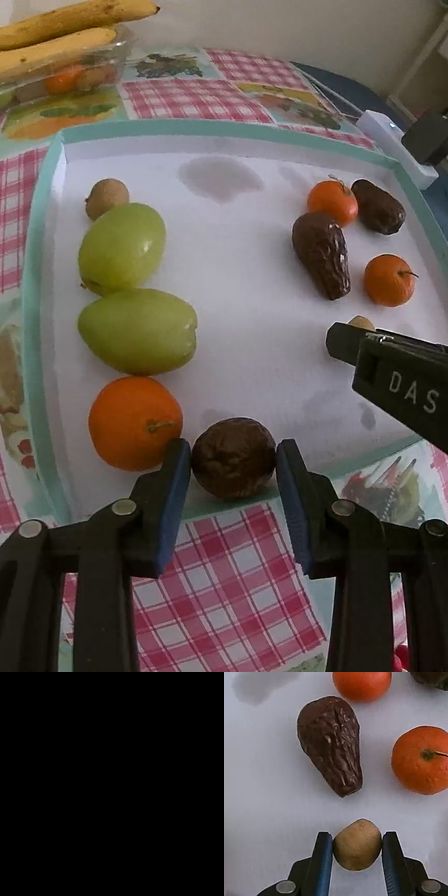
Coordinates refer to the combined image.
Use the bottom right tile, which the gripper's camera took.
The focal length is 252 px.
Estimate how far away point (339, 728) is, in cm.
12.9
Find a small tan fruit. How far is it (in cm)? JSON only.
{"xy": [357, 844], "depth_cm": 11.7}
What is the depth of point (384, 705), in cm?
16.0
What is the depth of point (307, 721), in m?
0.132
